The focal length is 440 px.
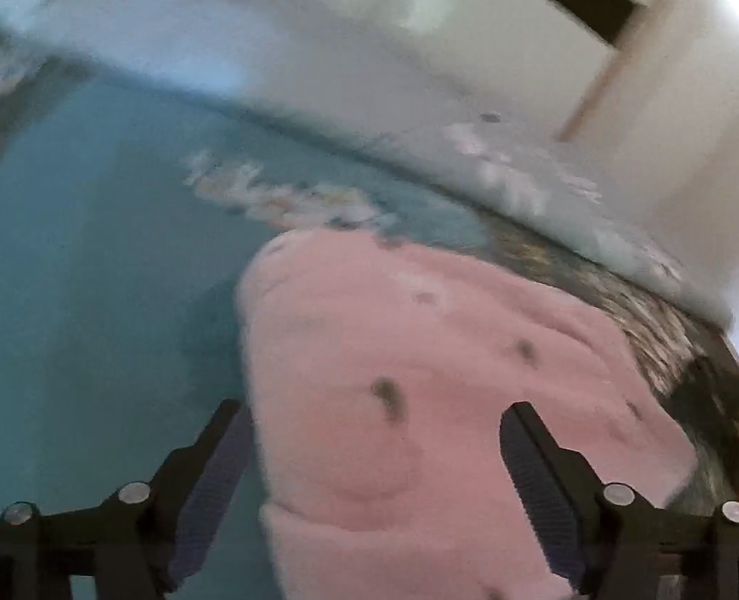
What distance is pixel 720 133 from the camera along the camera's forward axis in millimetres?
1792

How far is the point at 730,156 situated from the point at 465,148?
2305 mm

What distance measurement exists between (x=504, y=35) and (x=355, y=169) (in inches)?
61.59

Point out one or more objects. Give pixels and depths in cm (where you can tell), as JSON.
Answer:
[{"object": "teal floral bedsheet", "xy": [10, 358], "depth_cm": 16.2}, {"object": "pink fleece garment", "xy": [436, 428]}]

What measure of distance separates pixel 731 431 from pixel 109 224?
0.776 m

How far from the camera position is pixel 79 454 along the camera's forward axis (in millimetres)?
156

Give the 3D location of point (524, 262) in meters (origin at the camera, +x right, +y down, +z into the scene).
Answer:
(0.195, -0.046, 0.521)

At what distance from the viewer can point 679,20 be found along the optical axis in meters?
1.616

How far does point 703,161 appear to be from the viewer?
1.895m

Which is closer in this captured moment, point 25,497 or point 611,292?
point 25,497

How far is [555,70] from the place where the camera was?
163.5 centimetres

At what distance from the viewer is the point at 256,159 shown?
0.387 metres

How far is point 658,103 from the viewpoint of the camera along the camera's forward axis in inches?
79.38

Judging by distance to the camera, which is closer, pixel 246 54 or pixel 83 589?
pixel 83 589

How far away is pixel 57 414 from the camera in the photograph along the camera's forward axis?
0.162m

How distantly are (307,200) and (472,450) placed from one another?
0.903 ft

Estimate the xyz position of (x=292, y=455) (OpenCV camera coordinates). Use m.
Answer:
(-0.029, 0.060, 0.158)

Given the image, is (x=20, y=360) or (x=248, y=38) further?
(x=248, y=38)
